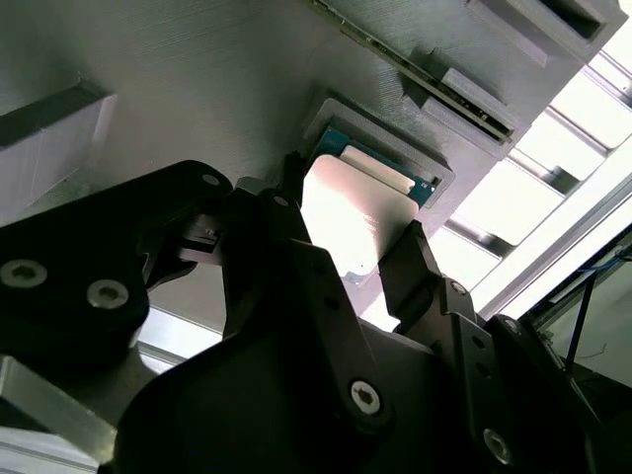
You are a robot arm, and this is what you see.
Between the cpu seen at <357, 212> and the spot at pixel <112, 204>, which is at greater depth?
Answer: cpu seen at <357, 212>
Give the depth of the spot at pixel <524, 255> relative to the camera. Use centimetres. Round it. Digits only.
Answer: 19
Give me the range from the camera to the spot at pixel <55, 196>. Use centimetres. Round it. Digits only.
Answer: 17
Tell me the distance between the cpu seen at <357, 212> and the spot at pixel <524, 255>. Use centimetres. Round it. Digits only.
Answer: 10
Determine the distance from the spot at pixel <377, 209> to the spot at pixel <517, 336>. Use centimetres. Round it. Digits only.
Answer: 6
